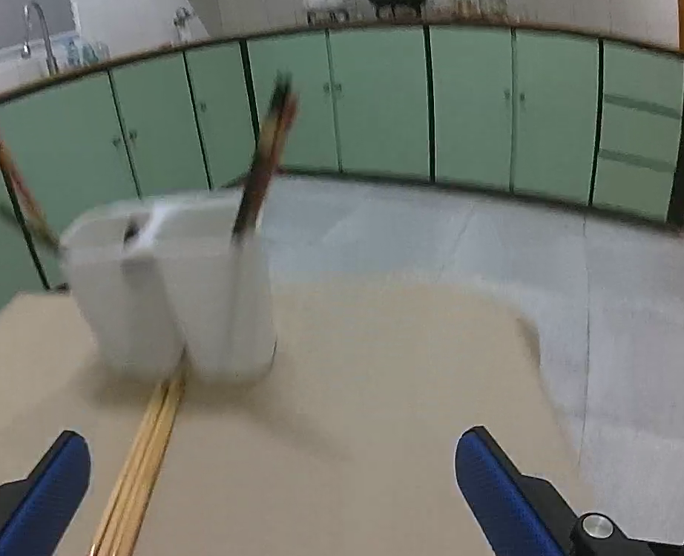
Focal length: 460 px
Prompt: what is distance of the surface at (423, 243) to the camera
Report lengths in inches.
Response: approx. 64.0 inches

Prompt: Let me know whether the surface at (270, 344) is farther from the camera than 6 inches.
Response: yes

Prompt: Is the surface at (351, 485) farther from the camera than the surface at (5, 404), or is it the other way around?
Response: the surface at (5, 404)

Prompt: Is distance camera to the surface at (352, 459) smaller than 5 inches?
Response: no

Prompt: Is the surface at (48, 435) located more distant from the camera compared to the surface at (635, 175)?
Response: no

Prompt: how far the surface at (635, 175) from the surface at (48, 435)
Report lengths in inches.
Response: approx. 79.9 inches

